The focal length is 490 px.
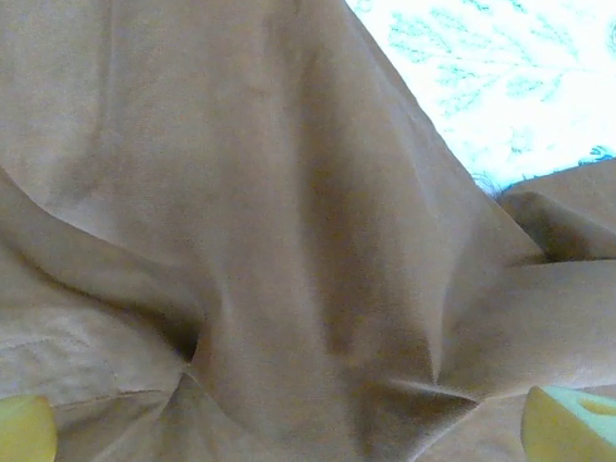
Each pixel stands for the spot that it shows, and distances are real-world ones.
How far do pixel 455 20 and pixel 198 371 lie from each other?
26.7 cm

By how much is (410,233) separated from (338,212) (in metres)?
0.04

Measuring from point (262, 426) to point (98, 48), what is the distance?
221mm

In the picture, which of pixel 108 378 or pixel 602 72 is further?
pixel 602 72

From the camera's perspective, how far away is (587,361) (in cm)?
28.8

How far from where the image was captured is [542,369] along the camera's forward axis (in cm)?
27.8

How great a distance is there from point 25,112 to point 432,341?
250 mm

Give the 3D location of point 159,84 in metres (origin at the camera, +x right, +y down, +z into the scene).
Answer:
(-0.079, -0.078, 0.257)

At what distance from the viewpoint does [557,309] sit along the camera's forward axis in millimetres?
292

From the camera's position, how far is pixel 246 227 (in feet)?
0.87

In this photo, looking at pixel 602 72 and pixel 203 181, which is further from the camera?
pixel 602 72

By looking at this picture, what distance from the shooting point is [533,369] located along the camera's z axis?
276mm

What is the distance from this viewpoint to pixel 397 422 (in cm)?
26.7

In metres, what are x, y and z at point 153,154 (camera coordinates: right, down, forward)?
(-0.082, -0.041, 0.255)

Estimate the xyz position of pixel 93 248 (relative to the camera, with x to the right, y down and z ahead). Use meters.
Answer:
(-0.112, 0.009, 0.250)

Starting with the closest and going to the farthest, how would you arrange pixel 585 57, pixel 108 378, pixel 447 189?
pixel 108 378 < pixel 447 189 < pixel 585 57

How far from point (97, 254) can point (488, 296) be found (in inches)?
8.84

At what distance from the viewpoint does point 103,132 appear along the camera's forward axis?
25.5 centimetres

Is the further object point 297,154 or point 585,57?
point 585,57

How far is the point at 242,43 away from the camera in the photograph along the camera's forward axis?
263mm

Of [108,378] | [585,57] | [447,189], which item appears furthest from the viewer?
[585,57]

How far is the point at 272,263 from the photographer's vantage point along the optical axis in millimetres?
269

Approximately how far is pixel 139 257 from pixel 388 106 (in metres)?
0.16
